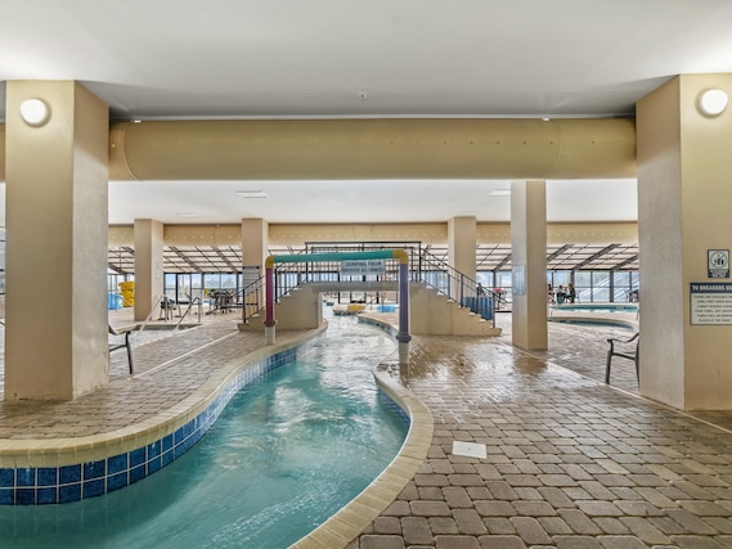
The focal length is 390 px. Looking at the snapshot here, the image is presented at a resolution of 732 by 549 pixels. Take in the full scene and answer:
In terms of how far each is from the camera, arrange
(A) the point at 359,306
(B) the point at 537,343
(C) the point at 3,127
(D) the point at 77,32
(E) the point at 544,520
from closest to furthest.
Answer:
(E) the point at 544,520
(D) the point at 77,32
(C) the point at 3,127
(B) the point at 537,343
(A) the point at 359,306

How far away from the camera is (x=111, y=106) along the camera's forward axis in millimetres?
3983

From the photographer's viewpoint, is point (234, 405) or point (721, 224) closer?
point (721, 224)

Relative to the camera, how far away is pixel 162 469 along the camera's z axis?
9.70ft

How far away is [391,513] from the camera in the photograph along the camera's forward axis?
6.42ft

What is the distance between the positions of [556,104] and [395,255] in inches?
107

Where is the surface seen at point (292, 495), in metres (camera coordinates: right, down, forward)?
(-0.52, 1.56, 2.72)

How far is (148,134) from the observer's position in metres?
4.15

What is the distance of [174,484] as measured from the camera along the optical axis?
285 cm

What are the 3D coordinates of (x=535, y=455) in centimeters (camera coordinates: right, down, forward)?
(112, 120, 263)

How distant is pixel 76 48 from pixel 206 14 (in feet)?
4.07

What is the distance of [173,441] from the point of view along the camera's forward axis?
3.11 meters

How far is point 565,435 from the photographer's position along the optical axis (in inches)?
118

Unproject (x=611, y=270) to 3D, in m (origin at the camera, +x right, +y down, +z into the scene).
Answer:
(13.01, -0.20, 21.22)

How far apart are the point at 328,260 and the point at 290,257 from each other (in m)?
0.81

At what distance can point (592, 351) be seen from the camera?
262 inches

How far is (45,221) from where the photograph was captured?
3519mm

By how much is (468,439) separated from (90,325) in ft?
12.0

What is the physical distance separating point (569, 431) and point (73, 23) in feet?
15.4

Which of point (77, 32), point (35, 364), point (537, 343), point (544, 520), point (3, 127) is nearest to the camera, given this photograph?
point (544, 520)

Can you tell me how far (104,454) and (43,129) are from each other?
2988 mm

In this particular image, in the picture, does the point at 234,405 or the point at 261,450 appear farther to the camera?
the point at 234,405

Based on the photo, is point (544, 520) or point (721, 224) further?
point (721, 224)
